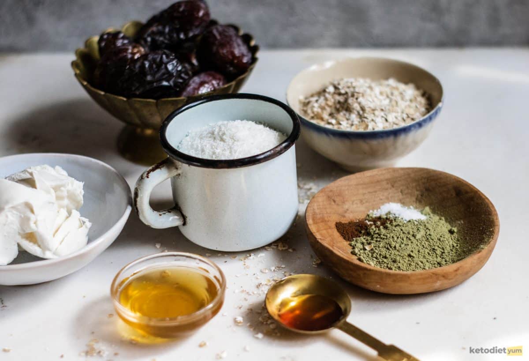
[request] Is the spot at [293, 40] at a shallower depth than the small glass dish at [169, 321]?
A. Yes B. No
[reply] B. No
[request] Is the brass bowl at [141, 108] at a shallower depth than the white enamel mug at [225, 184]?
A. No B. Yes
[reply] A. No
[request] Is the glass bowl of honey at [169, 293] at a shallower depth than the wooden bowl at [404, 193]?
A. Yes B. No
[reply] A. Yes
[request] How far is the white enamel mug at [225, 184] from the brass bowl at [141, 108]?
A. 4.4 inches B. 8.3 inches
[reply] A. 4.4 inches
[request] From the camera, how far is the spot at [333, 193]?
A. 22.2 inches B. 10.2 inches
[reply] A. 22.2 inches
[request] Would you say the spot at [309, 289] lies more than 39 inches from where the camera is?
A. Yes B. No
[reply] B. No
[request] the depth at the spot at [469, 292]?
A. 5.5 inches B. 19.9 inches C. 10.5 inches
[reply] B. 19.9 inches
